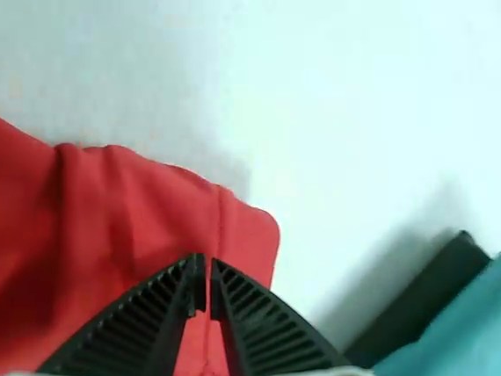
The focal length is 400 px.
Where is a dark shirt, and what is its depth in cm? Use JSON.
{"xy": [413, 307], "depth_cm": 17.4}
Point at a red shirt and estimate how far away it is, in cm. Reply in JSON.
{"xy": [26, 228], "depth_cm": 13.4}
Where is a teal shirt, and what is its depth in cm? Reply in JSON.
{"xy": [457, 351], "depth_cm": 14.5}
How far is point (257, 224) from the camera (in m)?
0.15
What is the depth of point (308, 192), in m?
0.17
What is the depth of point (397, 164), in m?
0.18
